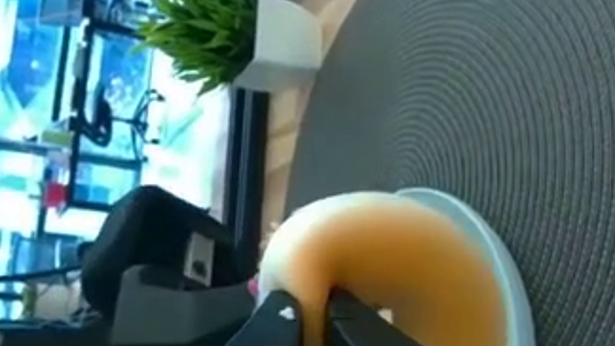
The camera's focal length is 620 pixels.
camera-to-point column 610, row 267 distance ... 27.2 centimetres
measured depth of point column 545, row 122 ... 32.0 centimetres
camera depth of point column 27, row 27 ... 436.6 centimetres
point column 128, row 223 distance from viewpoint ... 20.5 centimetres
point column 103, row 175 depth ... 438.7 centimetres
